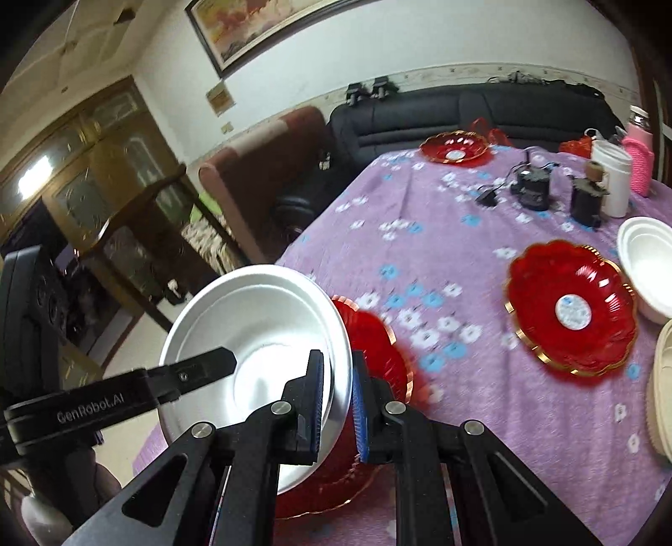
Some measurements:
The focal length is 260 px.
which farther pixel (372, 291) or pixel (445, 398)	Pixel (372, 291)
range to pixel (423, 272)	29.1 centimeters
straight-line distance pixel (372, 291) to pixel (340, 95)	172.8 centimeters
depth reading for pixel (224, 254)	156.8 centimeters
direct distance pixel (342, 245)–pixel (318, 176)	114.8 centimeters
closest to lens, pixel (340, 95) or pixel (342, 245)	Pixel (342, 245)
